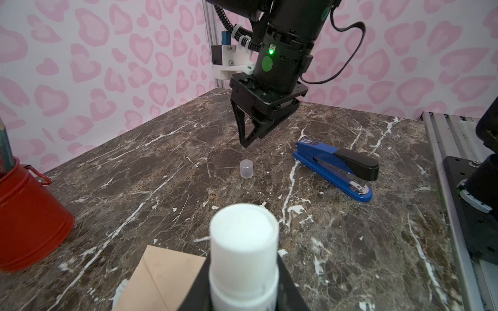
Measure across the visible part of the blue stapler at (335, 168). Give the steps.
Actual span ≈ 14.2 cm
Endpoints: (293, 155), (371, 180)
Span in the image = √((371 − 293)² + (180 − 155)²) = 82 px
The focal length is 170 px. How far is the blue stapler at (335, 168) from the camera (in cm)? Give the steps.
Depth = focal length × actual span / span in the image = 170 × 14.2 / 82 = 29.4 cm
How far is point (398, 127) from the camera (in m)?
0.433
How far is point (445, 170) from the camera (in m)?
0.310
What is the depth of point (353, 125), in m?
0.454
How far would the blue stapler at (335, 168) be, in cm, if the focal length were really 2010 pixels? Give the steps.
Depth = focal length × actual span / span in the image = 2010 × 14.2 / 82 = 348.1 cm
